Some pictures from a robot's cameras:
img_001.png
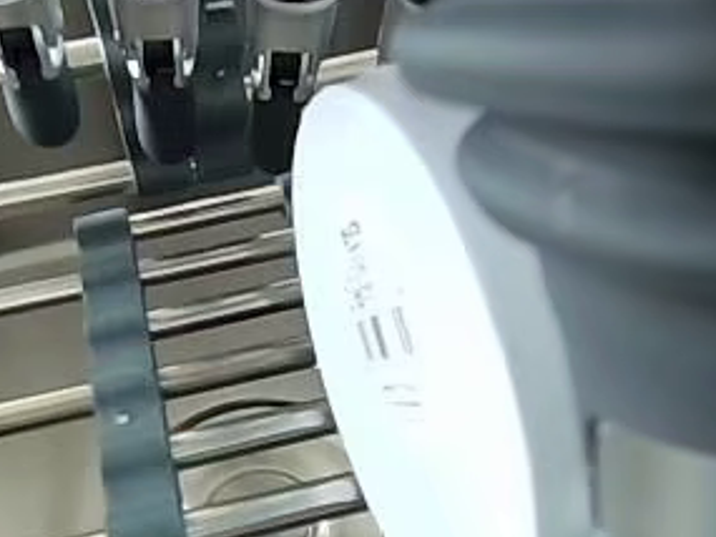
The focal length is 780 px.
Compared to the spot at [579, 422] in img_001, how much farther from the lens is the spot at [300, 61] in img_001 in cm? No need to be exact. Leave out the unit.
9
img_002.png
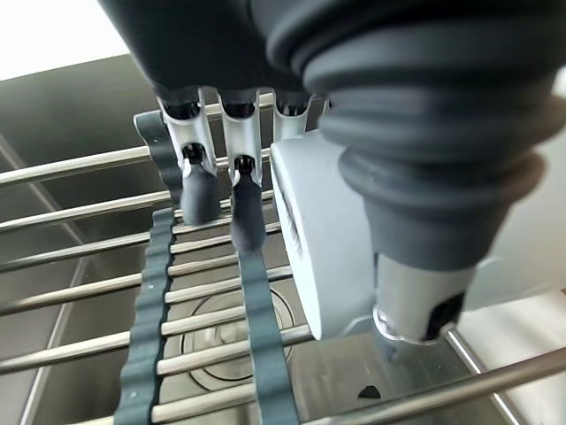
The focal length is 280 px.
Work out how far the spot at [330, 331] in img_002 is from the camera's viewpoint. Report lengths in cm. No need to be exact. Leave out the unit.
9
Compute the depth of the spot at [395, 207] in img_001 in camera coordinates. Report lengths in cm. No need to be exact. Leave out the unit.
9
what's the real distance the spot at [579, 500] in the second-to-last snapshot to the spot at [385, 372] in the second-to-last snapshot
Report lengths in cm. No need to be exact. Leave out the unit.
4
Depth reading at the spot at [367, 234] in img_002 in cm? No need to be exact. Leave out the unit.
8
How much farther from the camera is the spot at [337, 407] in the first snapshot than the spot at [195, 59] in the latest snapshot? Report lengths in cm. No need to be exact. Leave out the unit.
6
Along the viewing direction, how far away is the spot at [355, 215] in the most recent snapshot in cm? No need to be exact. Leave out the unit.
8
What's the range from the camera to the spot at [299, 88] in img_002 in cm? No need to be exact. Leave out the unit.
9
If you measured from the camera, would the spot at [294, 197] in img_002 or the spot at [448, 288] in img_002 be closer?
spot at [448, 288] in img_002
